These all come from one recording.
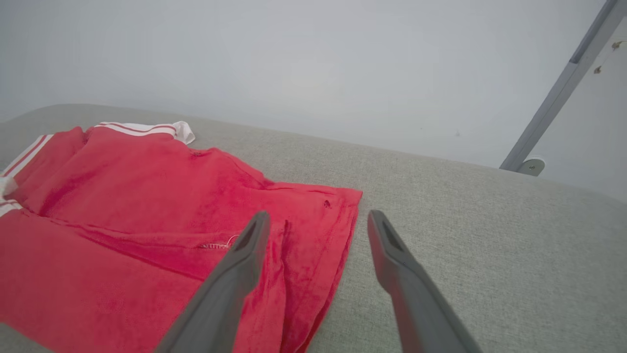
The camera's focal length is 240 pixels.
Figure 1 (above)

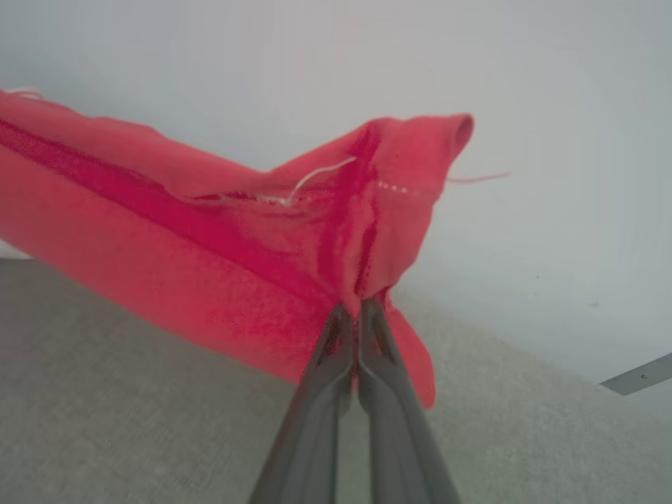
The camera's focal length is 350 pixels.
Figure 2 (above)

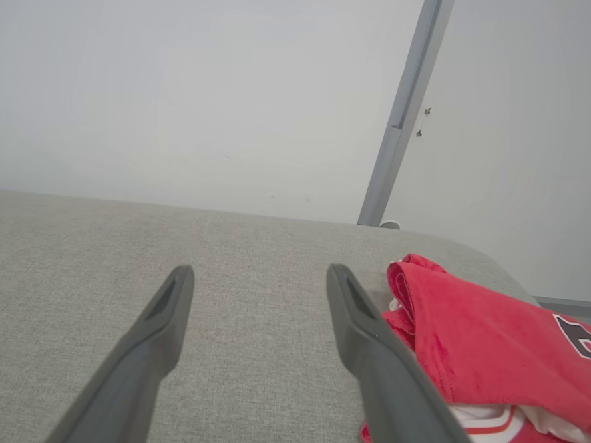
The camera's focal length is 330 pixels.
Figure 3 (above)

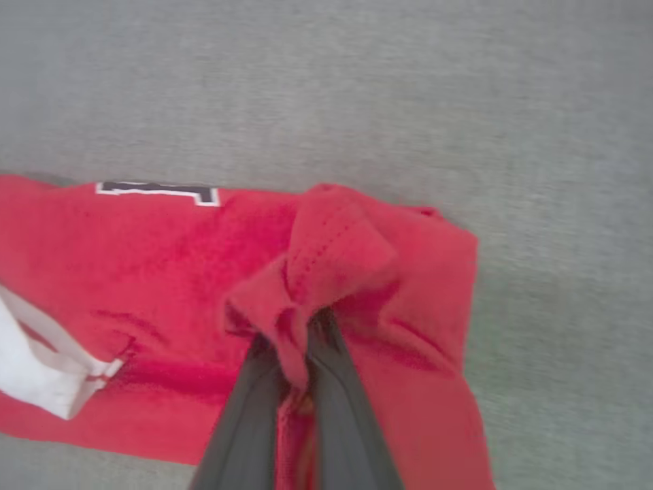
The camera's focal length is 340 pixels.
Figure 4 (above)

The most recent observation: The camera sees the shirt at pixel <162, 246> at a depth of 15.5 centimeters.
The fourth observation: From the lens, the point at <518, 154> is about 16.4 centimeters away.
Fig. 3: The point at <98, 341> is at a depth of 21.7 centimeters.
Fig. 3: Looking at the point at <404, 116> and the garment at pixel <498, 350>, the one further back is the point at <404, 116>.
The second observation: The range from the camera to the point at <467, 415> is 21.2 centimeters.
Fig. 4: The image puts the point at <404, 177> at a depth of 16.7 centimeters.
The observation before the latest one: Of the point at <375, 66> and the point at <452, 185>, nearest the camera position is the point at <375, 66>.
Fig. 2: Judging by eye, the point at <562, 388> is 24.1 centimeters from the camera.
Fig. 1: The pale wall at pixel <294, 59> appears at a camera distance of 44.8 centimeters.
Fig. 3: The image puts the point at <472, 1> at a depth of 54.1 centimeters.
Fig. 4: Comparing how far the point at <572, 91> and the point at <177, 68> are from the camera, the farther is the point at <177, 68>.
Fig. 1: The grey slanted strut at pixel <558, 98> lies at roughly 40.2 centimeters from the camera.
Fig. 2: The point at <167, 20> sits 32.2 centimeters from the camera.
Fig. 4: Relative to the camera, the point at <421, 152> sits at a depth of 16.8 centimeters.
